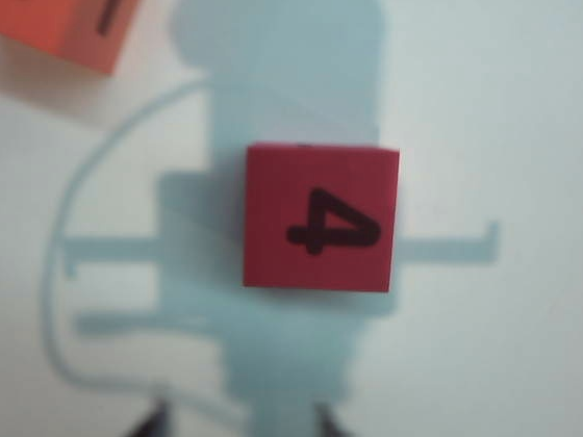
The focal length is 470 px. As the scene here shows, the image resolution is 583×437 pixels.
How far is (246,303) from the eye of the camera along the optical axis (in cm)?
21.7

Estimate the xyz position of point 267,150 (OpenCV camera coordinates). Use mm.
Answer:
(-8, -23, 157)

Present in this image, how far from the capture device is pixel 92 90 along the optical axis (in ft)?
0.661

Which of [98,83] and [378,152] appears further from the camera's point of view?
[98,83]

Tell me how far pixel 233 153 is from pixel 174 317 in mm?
81

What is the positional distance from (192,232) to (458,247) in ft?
0.391

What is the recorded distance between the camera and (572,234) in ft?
0.695

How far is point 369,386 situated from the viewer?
8.81 inches

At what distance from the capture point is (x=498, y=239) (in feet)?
0.696

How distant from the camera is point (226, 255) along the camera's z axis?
0.213 m

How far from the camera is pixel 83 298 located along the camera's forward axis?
0.216 meters

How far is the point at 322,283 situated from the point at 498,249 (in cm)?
9.6

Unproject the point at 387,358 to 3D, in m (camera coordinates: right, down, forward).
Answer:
(0.045, 0.066, 0.221)

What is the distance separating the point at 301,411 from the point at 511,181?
14.3 cm

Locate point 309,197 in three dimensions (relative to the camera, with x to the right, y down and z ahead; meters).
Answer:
(0.006, -0.007, 0.159)

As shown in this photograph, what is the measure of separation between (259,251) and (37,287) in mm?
119

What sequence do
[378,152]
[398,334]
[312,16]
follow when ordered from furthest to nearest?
[398,334] → [312,16] → [378,152]

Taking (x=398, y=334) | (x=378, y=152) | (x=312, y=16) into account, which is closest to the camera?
(x=378, y=152)

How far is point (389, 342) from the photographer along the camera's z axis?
0.722 ft

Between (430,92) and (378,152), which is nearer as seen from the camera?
(378,152)

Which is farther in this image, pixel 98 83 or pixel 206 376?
pixel 206 376

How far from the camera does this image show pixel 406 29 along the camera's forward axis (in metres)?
0.198

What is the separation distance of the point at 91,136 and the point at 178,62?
49 millimetres
